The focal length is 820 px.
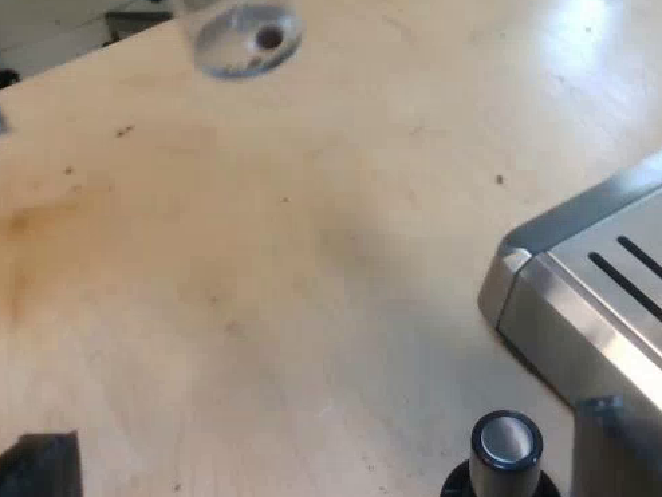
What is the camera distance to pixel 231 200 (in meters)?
0.488

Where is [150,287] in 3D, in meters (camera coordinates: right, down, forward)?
(-0.099, 0.021, 0.449)

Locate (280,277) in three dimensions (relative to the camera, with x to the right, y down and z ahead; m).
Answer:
(-0.027, 0.016, 0.443)

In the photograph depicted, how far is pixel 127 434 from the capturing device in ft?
1.271

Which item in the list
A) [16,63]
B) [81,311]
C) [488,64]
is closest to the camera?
[81,311]

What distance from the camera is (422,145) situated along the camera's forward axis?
50.0 centimetres

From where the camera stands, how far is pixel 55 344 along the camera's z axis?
430 mm

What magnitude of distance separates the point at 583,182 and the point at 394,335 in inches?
5.70

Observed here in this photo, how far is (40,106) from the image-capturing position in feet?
1.882

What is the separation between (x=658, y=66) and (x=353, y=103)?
18.9cm

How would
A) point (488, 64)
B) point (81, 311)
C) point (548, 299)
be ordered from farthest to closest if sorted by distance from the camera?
1. point (488, 64)
2. point (81, 311)
3. point (548, 299)

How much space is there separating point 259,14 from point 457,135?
253 millimetres

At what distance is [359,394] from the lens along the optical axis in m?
0.387

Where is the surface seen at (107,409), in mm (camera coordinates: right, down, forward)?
(-110, 79, 398)

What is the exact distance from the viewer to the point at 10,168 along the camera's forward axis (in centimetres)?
53.3

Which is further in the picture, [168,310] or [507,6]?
[507,6]

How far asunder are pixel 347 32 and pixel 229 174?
0.155 metres

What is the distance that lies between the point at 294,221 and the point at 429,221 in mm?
77

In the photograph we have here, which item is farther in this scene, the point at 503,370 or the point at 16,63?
the point at 16,63

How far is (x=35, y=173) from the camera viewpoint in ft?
1.725

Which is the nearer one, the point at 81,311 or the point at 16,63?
the point at 81,311

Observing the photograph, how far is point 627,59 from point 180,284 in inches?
12.33

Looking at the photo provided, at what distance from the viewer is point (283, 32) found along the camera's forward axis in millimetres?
277
